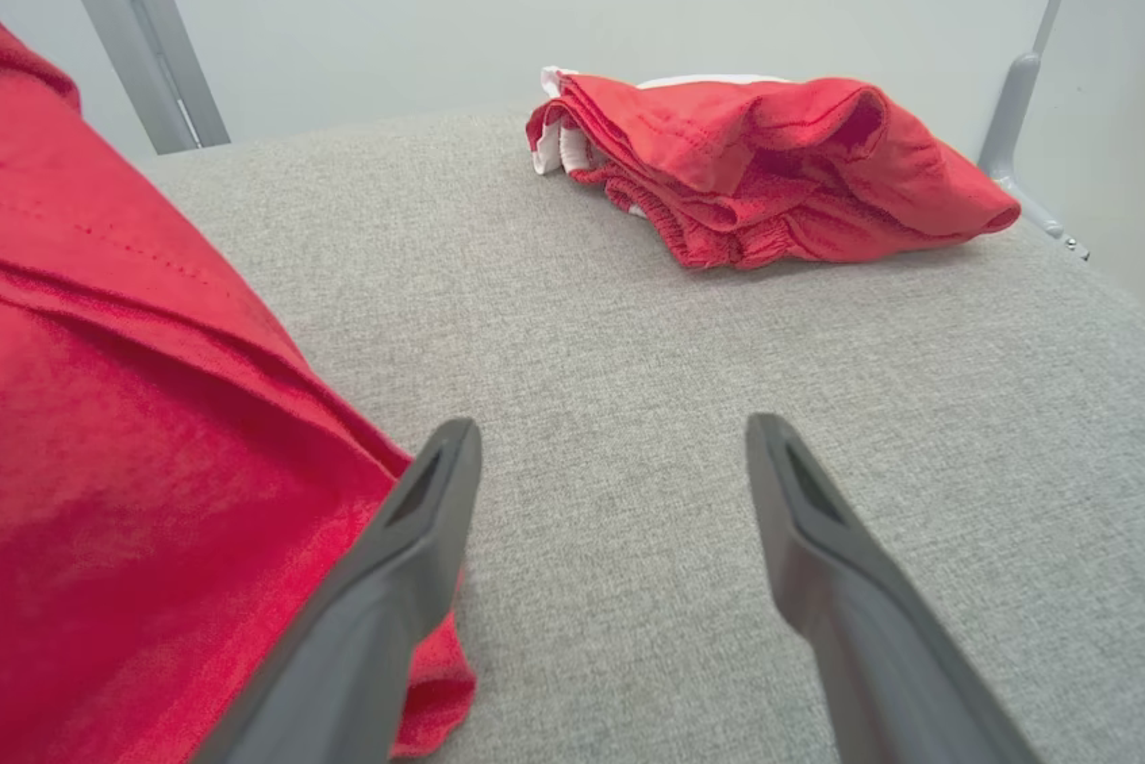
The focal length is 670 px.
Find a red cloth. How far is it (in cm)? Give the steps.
Position in the image: (772, 171)
Edge pixels: (771, 262), (774, 83)
Span in the image = √((774 - 771)² + (262 - 83)²) = 179 px
Real span ≈ 6.2 cm
Depth = focal length · real span / span in the image = 670 · 6.2 / 179 = 23.2 cm
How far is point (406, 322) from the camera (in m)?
0.24
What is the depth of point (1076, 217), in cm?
132.5
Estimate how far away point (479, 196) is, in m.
0.31
